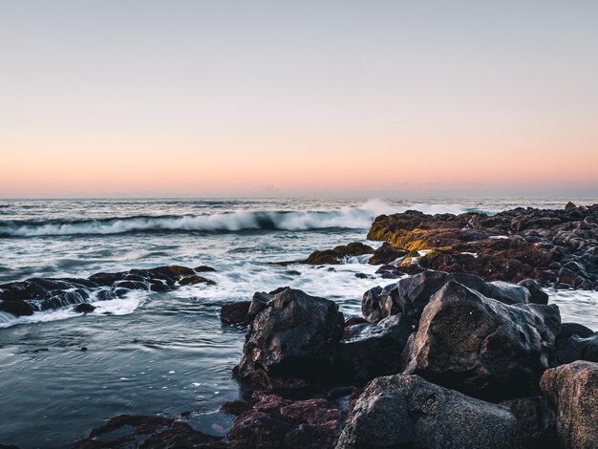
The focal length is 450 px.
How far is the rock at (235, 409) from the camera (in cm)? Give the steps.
Endpoints: (220, 408), (251, 408)
Physical size ~ 37.3 cm
Apparent size = 251 - 220 = 31 px
Depth = focal length * physical size / apparent size = 450 * 37.3 / 31 = 541.5 cm
